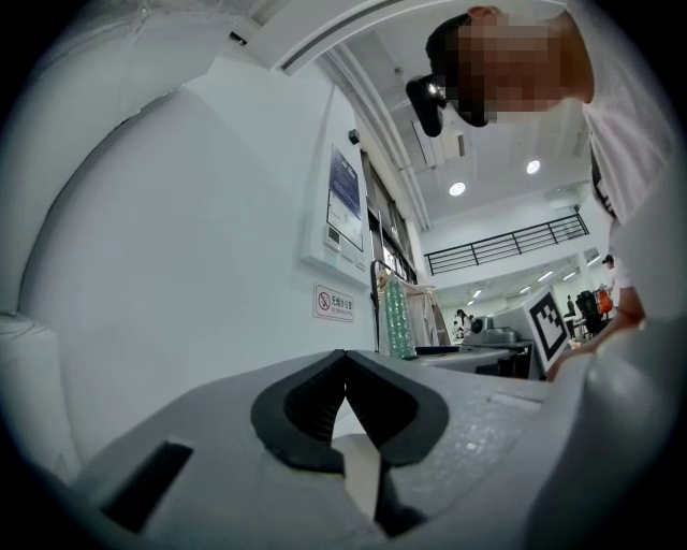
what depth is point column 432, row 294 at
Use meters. The range from the camera to point column 432, row 294 is 1.097m.
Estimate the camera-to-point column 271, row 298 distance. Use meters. Seen from the camera, point column 271, row 298 lies at a depth of 0.407m.
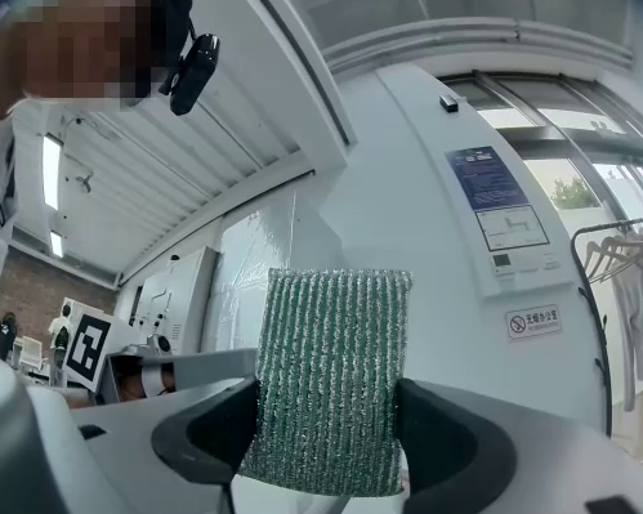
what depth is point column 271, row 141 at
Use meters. The range from the camera to point column 271, row 141 is 1.443m.
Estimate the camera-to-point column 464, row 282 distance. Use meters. Seen from the camera, point column 464, row 282 lies at a depth of 0.681m.
